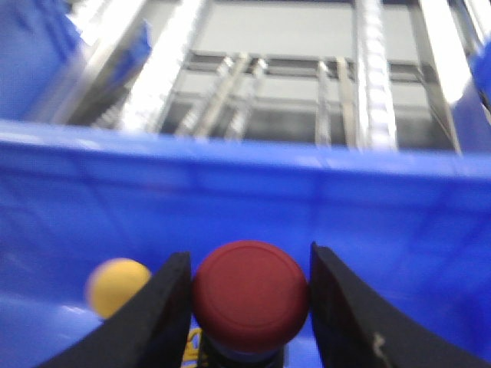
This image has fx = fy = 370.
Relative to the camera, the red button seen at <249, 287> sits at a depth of 10.6 cm.
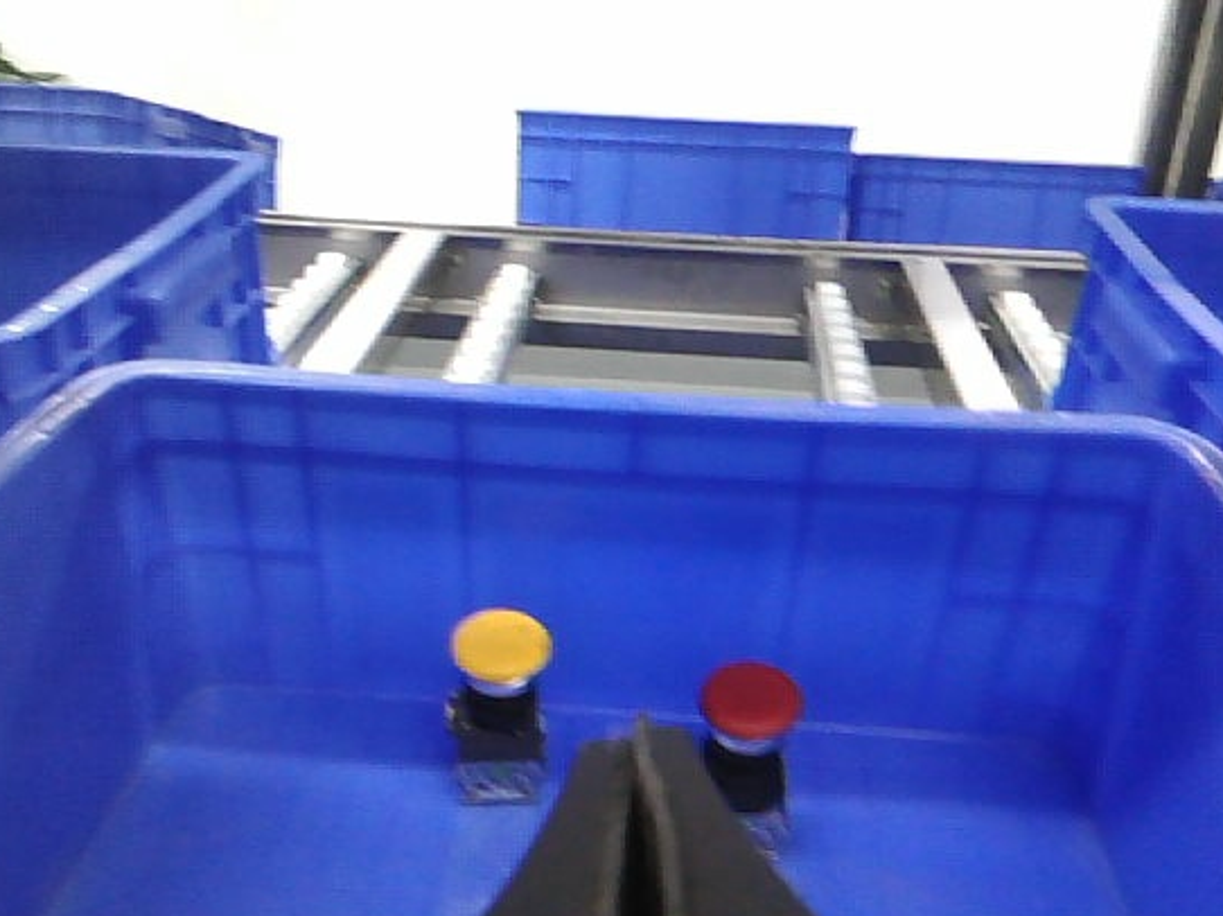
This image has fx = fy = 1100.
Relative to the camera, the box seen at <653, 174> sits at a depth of 115.9 cm.
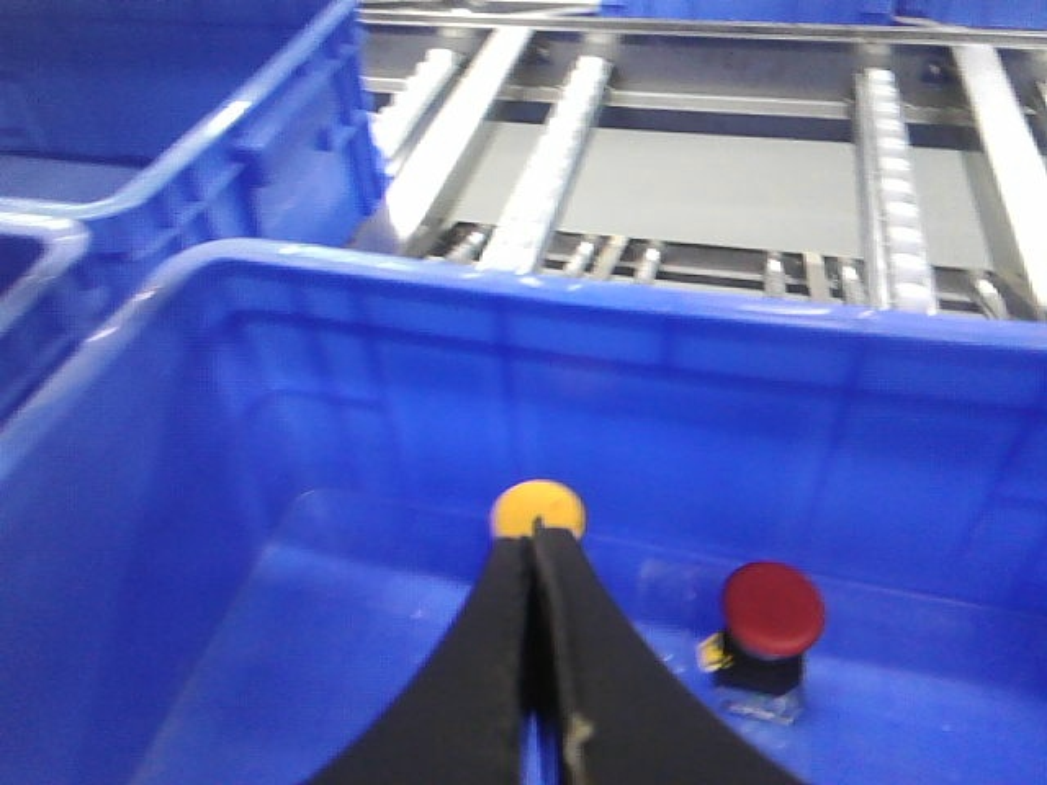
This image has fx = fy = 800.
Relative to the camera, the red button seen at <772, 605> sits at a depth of 29.5 cm.
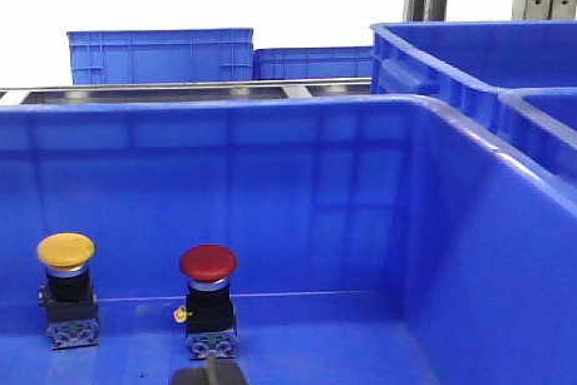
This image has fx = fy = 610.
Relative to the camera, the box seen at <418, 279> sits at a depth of 42.2 cm.
